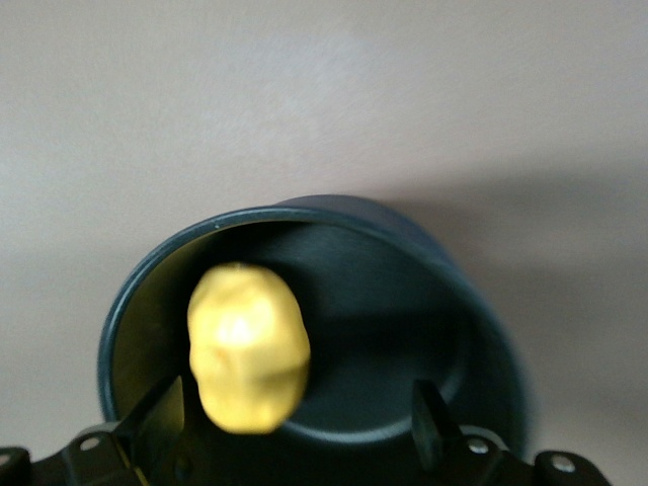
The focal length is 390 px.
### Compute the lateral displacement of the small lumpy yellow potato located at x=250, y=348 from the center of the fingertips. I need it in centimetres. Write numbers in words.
left two centimetres

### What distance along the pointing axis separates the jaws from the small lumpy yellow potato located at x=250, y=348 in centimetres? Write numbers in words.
one centimetre

